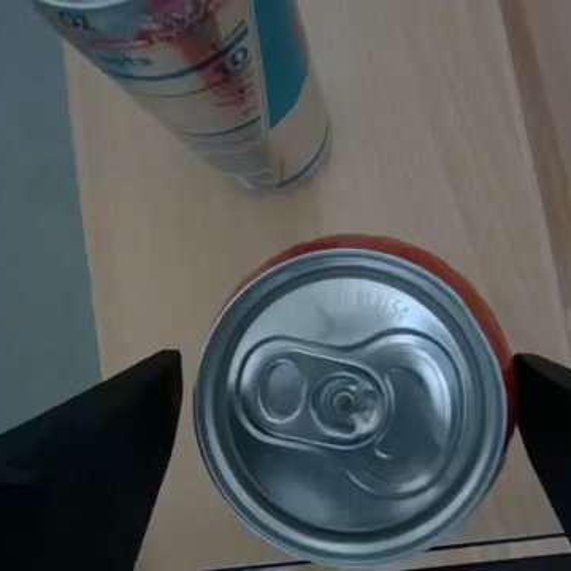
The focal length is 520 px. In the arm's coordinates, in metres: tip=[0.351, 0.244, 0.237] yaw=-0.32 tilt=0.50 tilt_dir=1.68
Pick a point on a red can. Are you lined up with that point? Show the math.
Red can: at (351, 421)
Where the gripper would land: (362, 380)
Gap right in the image ≈ 0.000 m
Gap up in the image ≈ -0.006 m
Image right, in the arm's axes = (cos(yaw), sin(yaw)) = (cos(-0.32), sin(-0.32)) = (0.949, -0.315)
Image up, in the arm's axes = (-sin(yaw), cos(yaw)) = (0.315, 0.949)
Move = gap right * image right + gap up * image up = 0.000 * (0.949, -0.315) + (-0.006) * (0.315, 0.949) = (-0.002, -0.006) m
Goal = tip + move = (0.351, 0.244) + (-0.002, -0.006) = (0.349, 0.238) m
Distance to move = sqrt((-0.002)^2 + (-0.006)^2) = 0.006 m
Lined up (within 0.02 m)? 0.006 < 0.02, so yes
